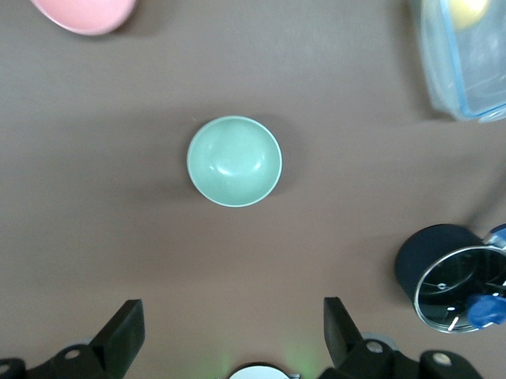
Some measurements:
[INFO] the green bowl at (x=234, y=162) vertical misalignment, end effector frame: Up by 7 centimeters
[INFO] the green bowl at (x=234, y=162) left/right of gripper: Left
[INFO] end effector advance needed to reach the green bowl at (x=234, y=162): 33 centimeters
